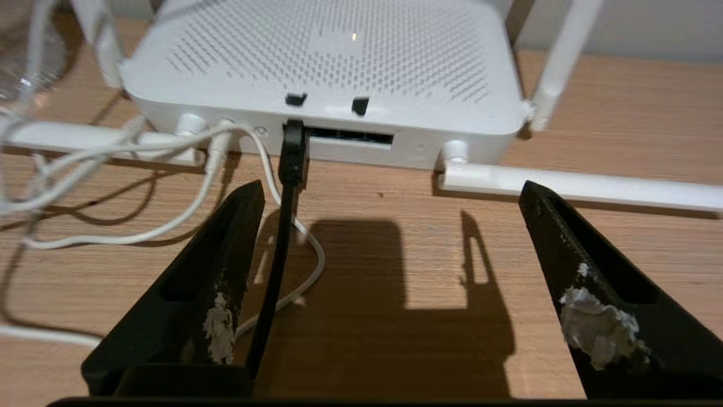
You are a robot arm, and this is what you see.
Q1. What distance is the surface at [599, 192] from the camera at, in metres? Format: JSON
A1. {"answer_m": 0.189}

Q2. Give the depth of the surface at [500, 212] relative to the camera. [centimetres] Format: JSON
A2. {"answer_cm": 19.9}

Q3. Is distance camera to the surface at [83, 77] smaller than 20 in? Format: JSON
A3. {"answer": true}

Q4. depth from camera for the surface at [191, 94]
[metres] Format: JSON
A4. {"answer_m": 0.174}

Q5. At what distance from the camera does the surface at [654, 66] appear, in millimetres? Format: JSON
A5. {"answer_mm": 273}

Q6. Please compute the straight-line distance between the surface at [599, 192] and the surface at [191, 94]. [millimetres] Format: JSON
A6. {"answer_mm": 208}

